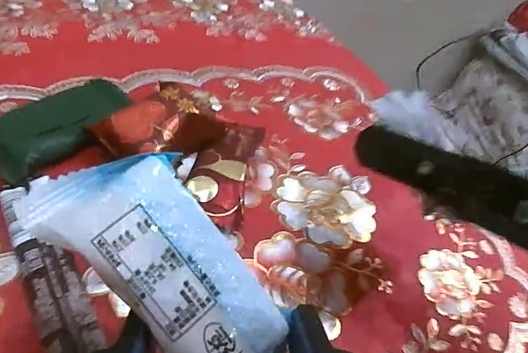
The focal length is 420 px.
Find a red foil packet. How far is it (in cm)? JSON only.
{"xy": [217, 177], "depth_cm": 20.5}
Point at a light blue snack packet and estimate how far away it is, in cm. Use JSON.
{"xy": [126, 214], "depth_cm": 10.6}
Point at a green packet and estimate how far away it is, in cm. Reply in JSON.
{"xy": [36, 135], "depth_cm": 19.4}
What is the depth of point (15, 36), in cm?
27.4
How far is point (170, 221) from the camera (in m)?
0.109
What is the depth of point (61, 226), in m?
0.103
